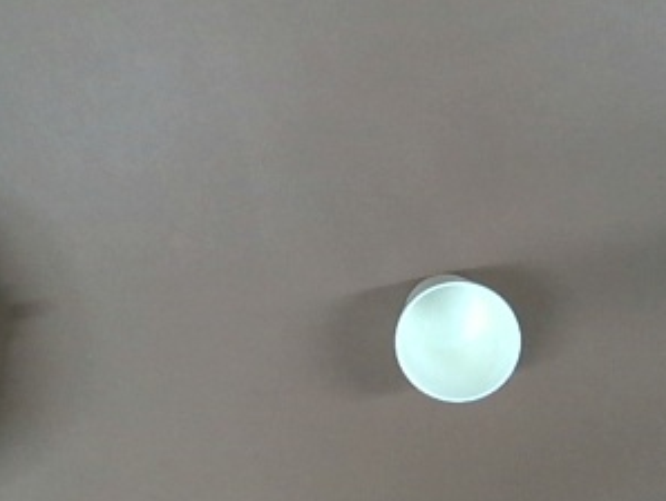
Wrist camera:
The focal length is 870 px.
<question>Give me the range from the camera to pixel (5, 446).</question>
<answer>Roughly 0.647 m</answer>
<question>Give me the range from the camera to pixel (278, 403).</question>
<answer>Roughly 0.635 m</answer>
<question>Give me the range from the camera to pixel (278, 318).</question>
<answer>Roughly 0.625 m</answer>
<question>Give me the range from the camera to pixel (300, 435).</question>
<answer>Roughly 0.638 m</answer>
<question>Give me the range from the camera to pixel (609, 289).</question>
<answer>Roughly 0.614 m</answer>
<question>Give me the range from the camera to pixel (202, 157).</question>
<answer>Roughly 0.609 m</answer>
